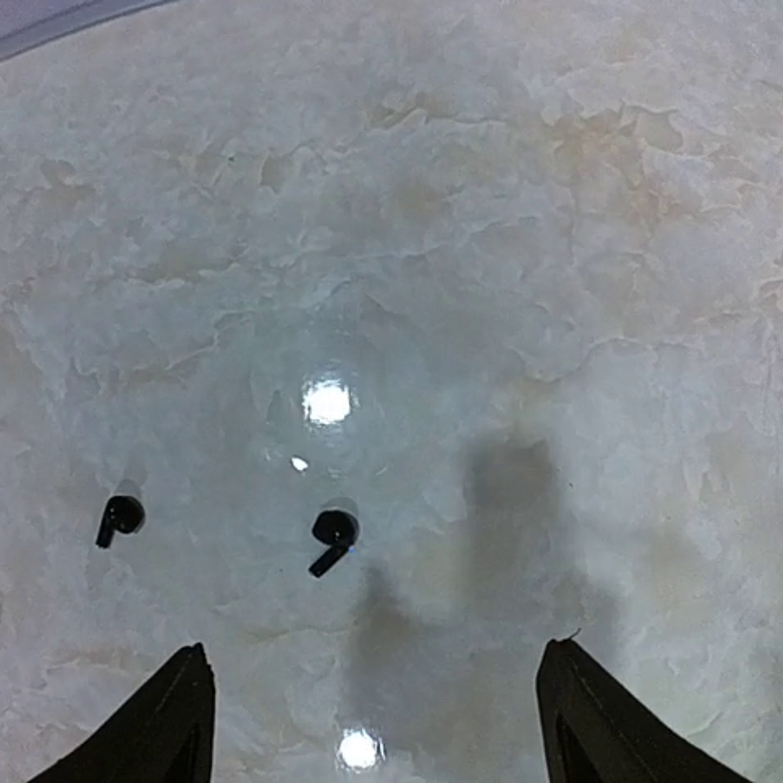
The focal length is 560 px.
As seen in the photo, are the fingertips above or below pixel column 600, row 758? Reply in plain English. The fingertips appear above pixel column 600, row 758 in the photo.
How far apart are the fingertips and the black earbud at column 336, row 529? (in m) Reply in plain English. Straight-line range from the fingertips to the black earbud at column 336, row 529: 0.14 m.
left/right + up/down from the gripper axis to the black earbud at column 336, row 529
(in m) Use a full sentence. To line the gripper up with the black earbud at column 336, row 529 in its own frame, it should move 0.01 m left and 0.06 m down.
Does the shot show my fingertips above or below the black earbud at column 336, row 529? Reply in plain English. In the shot, the fingertips are below the black earbud at column 336, row 529.
